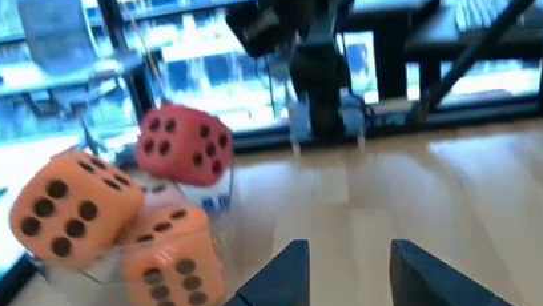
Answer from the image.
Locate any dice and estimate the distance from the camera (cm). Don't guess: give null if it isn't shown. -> (161, 266), 37.9 centimeters
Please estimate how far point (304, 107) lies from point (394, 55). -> 35.6 centimeters.
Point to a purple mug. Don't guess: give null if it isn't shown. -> null
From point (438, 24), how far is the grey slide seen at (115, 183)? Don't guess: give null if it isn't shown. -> null
